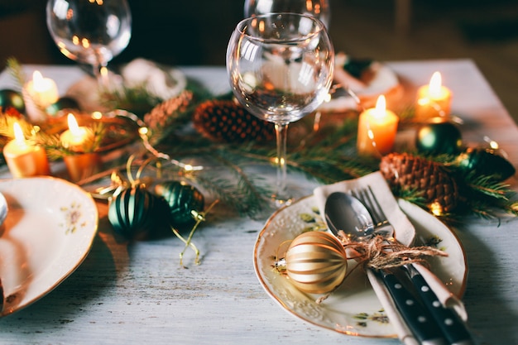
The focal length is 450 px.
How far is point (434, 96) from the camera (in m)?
0.825
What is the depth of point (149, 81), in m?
1.006
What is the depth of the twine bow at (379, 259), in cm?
49.7
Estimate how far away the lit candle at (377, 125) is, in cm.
73.2
